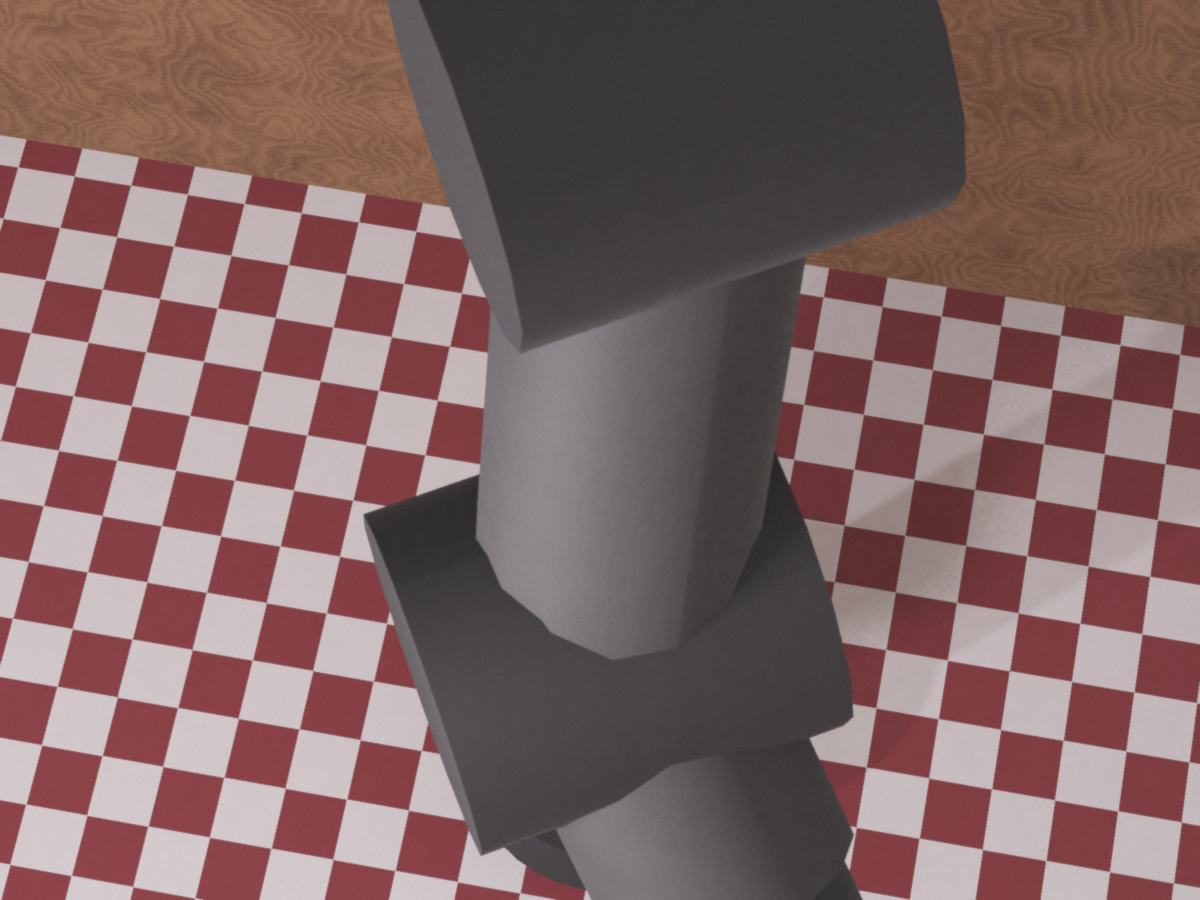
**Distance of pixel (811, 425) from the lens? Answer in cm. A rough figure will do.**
The scene depth at pixel (811, 425) is 127 cm.

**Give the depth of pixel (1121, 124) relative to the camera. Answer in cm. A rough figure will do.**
Seen from the camera, pixel (1121, 124) lies at a depth of 115 cm.

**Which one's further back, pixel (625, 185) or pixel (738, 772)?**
Measured from the camera, the farther of pixel (625, 185) and pixel (738, 772) is pixel (738, 772).

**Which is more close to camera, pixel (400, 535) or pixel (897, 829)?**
Measured from the camera, the closer of pixel (400, 535) and pixel (897, 829) is pixel (400, 535).

